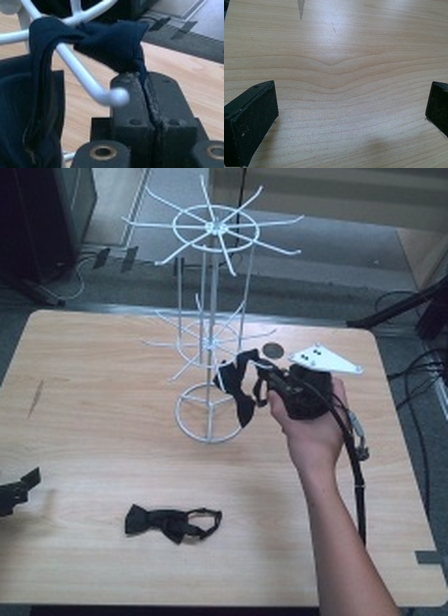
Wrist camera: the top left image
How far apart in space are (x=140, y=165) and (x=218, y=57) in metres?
1.505

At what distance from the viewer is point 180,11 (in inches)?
71.88

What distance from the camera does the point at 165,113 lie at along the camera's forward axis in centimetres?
8.5

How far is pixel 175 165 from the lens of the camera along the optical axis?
0.080m

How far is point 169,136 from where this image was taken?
0.260ft

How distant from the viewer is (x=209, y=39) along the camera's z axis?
63.61 inches

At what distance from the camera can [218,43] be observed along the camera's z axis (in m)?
1.584

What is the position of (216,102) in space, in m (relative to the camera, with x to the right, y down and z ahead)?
(0.117, 0.021, 0.367)

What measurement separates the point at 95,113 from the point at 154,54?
0.131 metres

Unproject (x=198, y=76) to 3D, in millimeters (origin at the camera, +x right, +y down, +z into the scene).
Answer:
(106, -8, 402)

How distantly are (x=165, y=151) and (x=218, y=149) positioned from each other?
1.3 cm

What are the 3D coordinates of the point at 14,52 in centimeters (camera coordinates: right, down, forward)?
(-13.7, -4.4, 46.9)

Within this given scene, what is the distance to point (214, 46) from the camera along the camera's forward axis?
156.7 cm

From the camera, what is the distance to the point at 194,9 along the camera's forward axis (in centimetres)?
182.3

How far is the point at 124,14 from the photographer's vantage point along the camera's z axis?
1.599m
